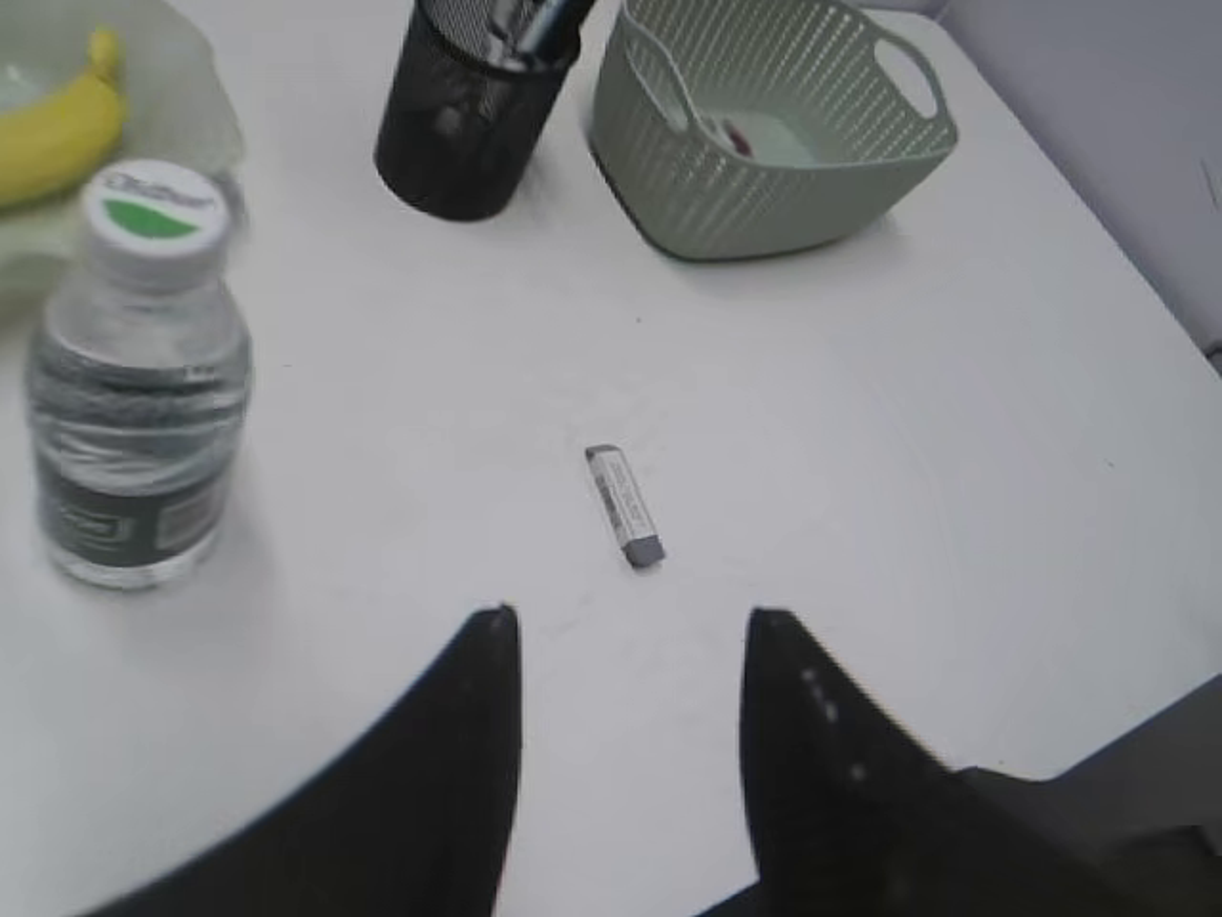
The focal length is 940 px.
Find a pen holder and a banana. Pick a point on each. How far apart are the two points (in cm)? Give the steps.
Pen holder: pixel (468, 109), depth ≈ 44.1 cm
Banana: pixel (58, 138), depth ≈ 38.8 cm
Difference in the image plane ≈ 16.3 cm
Depth difference = 44.1 − 38.8 = 5.3 cm
Straight-line distance = √(difference in the image plane² + depth difference²) = √(16.3² + 5.3²) = 17.1 cm
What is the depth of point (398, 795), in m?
0.08
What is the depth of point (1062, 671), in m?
0.49
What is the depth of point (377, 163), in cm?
49.4
